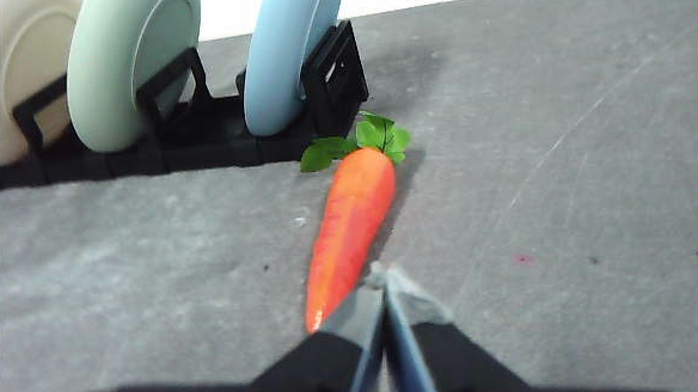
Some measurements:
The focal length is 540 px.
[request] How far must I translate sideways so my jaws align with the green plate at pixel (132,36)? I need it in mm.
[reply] 190 mm left.
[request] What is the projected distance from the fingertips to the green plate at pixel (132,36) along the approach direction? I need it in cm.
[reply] 30 cm.
